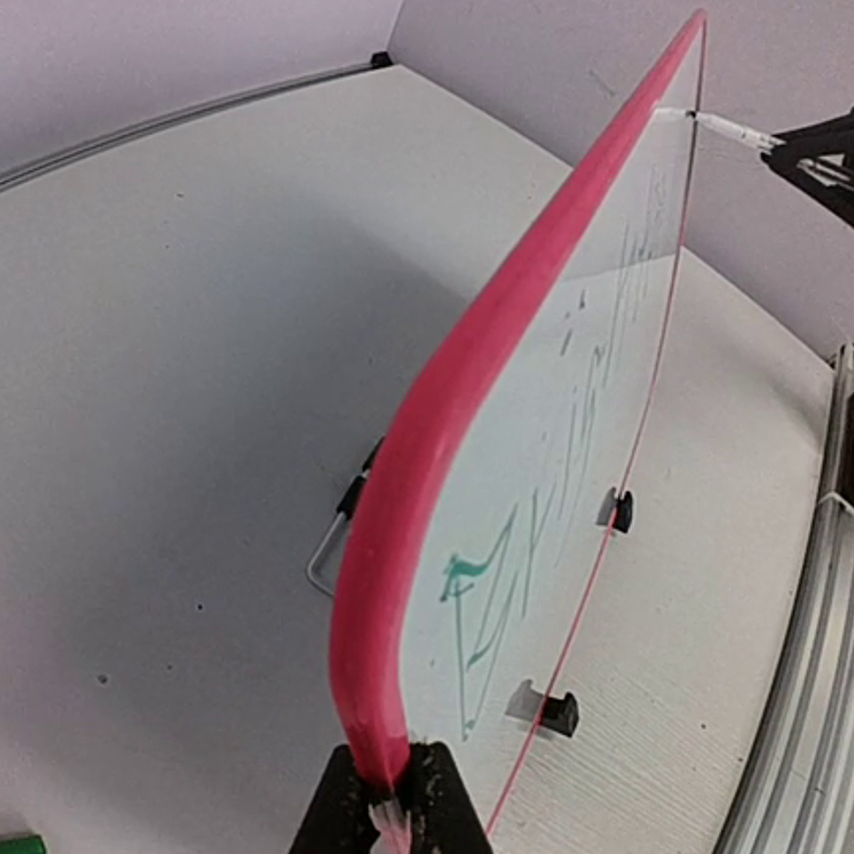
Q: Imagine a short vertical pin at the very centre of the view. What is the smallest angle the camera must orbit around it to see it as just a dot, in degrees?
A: 42
